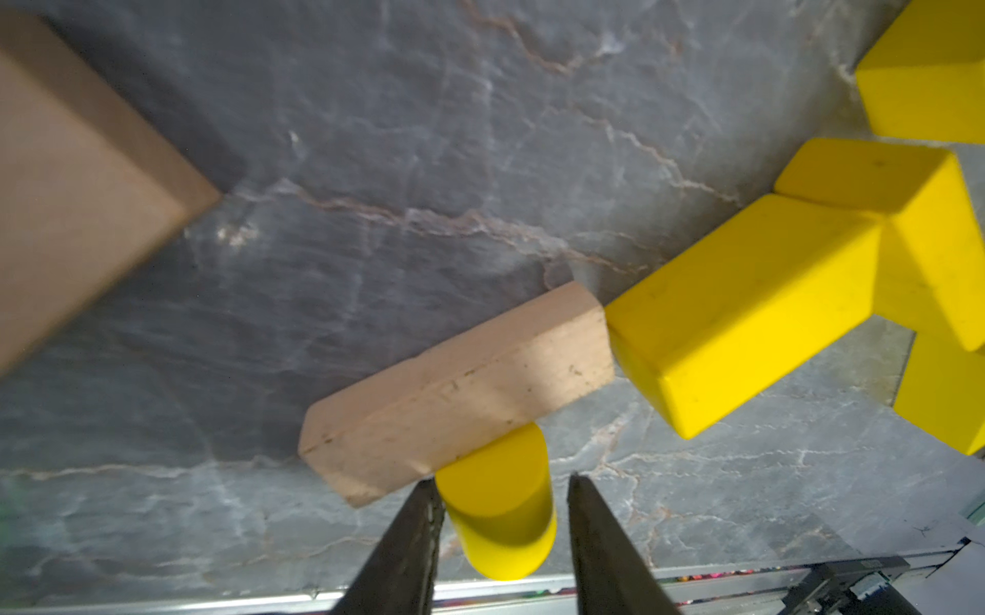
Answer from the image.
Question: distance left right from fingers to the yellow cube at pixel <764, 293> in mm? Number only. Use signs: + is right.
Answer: +60

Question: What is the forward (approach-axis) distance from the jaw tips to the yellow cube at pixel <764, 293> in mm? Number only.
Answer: 8

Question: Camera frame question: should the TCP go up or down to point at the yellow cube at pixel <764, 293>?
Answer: up

